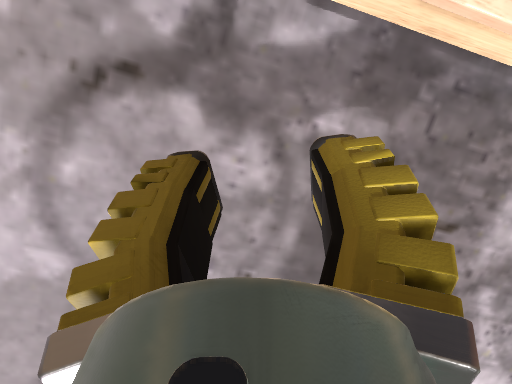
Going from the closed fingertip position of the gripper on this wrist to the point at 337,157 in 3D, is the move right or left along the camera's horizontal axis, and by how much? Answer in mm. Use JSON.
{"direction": "right", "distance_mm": 24}

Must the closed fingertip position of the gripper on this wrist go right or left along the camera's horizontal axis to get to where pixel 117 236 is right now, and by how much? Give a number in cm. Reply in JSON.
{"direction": "left", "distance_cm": 4.1}

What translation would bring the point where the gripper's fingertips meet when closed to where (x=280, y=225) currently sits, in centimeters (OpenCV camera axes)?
(3.8, 5.6, 38.6)

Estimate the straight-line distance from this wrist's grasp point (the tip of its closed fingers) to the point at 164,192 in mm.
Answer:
38

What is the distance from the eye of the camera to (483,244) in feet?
1.80

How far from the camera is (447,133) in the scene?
489 mm

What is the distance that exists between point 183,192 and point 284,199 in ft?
1.31

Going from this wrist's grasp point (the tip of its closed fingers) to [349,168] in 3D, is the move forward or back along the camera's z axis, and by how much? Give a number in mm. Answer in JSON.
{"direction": "back", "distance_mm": 25}

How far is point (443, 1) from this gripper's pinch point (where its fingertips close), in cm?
20.8

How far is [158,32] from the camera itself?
1.362ft

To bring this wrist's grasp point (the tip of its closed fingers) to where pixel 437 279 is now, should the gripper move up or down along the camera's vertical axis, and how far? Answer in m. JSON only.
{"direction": "down", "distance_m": 0.018}

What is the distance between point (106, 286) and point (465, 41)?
35.3 centimetres

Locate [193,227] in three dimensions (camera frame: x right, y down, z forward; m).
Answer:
(-0.020, 0.012, 0.098)

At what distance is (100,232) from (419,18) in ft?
1.00

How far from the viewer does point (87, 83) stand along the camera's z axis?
0.42 m

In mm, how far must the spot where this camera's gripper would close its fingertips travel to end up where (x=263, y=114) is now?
357

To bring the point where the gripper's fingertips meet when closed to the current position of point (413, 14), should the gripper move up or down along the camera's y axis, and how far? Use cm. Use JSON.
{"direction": "up", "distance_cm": 15.3}

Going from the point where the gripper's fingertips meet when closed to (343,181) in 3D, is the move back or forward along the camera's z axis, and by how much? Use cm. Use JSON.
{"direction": "back", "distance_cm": 2.8}

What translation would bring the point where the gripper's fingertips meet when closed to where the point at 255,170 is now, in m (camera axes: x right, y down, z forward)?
(-0.003, -0.034, 0.358)

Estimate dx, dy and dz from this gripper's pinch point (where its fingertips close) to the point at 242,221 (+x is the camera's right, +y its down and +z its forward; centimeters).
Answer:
(-2.5, 4.9, 37.8)
